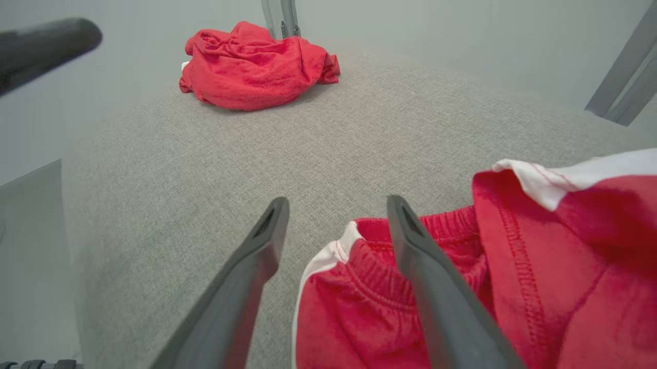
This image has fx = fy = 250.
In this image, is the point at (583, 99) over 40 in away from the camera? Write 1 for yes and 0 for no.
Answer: 0
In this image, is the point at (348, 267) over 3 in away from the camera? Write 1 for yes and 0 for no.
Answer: 1
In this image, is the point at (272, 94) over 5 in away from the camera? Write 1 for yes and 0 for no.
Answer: 1
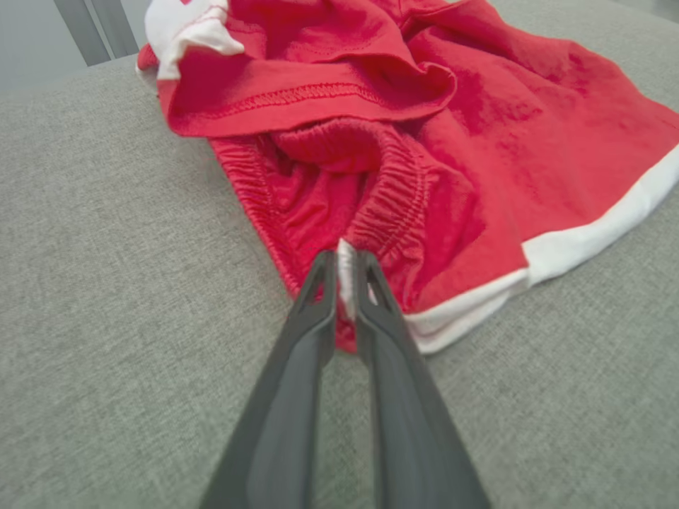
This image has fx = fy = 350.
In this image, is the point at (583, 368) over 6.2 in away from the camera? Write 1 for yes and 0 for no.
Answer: 0
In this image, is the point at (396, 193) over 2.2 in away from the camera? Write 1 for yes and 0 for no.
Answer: 1
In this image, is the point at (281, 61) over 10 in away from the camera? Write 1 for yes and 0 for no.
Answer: 0
